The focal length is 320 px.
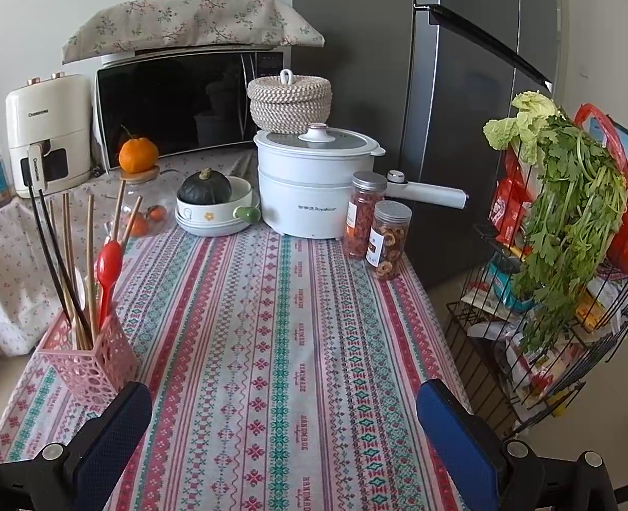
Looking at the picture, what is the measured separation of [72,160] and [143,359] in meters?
0.562

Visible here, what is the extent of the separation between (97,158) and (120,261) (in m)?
0.592

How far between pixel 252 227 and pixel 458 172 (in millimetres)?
543

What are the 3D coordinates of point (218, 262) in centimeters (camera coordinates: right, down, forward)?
(-16.1, 1.0, 51.8)

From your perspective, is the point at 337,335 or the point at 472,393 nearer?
the point at 337,335

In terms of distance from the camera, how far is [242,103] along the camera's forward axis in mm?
699

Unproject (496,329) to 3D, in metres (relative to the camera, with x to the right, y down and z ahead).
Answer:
(0.323, 0.118, 0.479)

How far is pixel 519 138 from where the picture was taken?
36.0 centimetres

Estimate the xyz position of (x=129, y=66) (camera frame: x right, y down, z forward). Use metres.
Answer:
(-0.369, -0.412, 0.496)

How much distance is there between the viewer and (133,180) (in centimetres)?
52.5

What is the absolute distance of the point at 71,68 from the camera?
522 millimetres

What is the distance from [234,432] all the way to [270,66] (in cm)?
75.1

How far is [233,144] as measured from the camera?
0.740 metres

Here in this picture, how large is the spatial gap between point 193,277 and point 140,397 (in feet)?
1.354

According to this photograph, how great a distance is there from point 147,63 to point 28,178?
379 millimetres

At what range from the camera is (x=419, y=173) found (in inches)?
26.50

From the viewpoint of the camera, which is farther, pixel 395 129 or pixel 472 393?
pixel 395 129

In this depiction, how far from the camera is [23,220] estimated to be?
52.3 centimetres

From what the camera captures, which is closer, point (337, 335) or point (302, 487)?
point (302, 487)

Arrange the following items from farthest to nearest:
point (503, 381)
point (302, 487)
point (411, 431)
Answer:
1. point (503, 381)
2. point (411, 431)
3. point (302, 487)

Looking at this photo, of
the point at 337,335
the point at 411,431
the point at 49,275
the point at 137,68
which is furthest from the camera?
the point at 49,275

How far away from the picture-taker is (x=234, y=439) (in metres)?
0.267

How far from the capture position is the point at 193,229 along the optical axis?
21.87 inches
